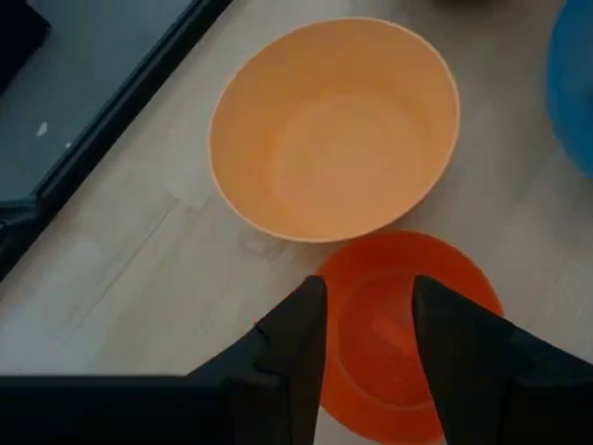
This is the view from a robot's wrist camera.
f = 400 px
From where the picture was taken, pixel [442, 407] is about 83 mm away.
The scene depth at pixel [234, 254] is 322 mm.
Pixel [298, 335] lies at roughly 72 mm from the camera.
Of the pair pixel [48, 341] and pixel [63, 95], the one farther out is pixel [63, 95].
Of pixel [48, 199] and pixel [340, 270], the one nearer the lens is pixel [340, 270].
In the real scene, pixel [234, 254] and pixel [340, 270] are separated by 101 mm, point to point.
